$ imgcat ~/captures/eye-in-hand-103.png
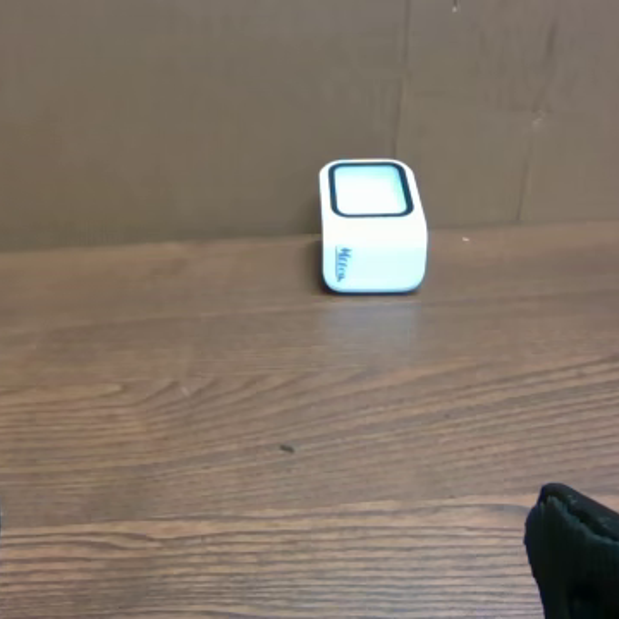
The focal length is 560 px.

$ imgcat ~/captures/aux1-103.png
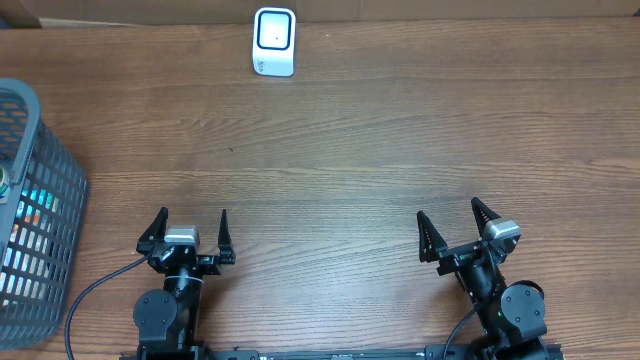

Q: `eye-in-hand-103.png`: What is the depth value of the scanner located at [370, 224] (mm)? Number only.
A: 482
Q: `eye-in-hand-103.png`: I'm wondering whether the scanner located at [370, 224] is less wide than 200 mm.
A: Yes.
